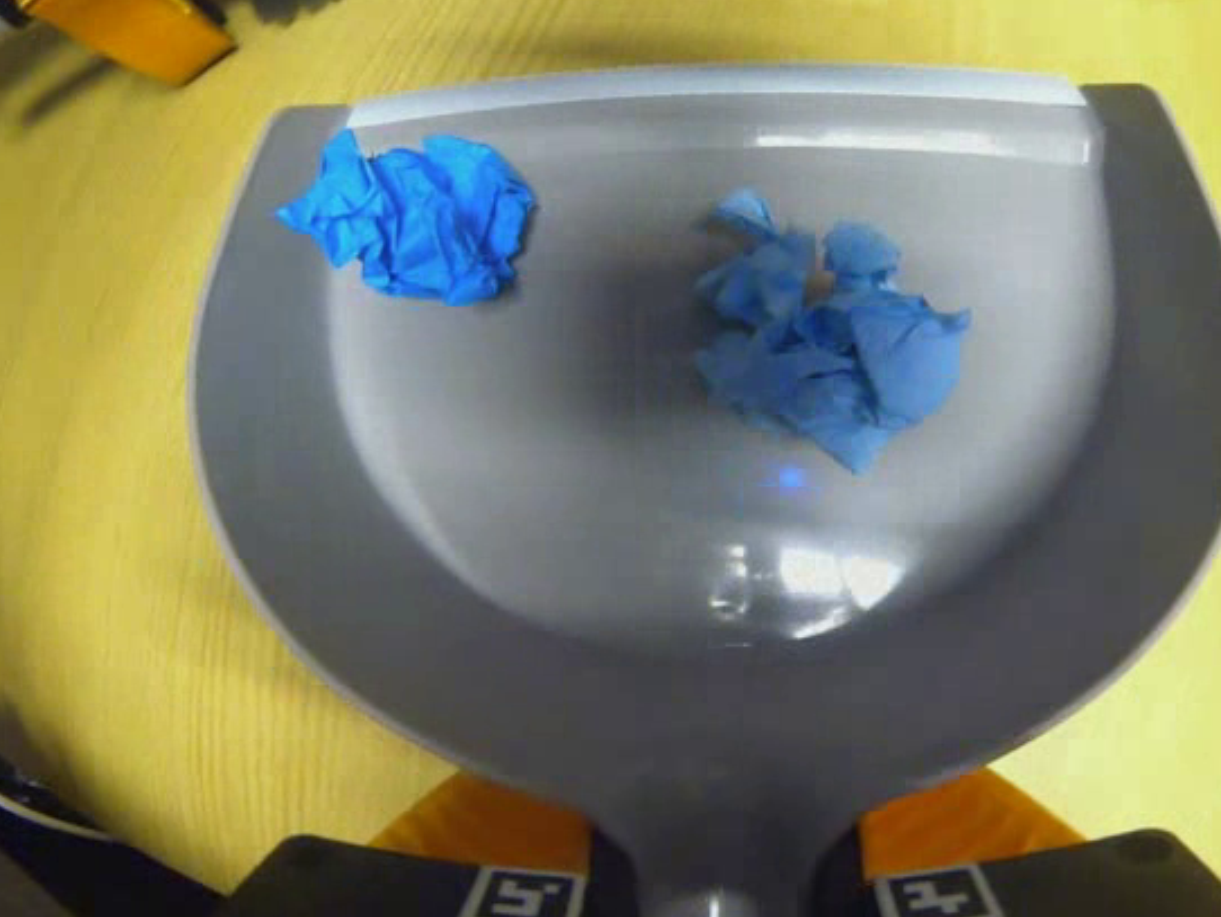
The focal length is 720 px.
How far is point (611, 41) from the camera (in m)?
0.187
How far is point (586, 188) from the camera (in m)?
0.167
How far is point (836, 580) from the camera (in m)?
0.149
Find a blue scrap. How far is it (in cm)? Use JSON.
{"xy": [832, 368], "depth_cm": 15.1}
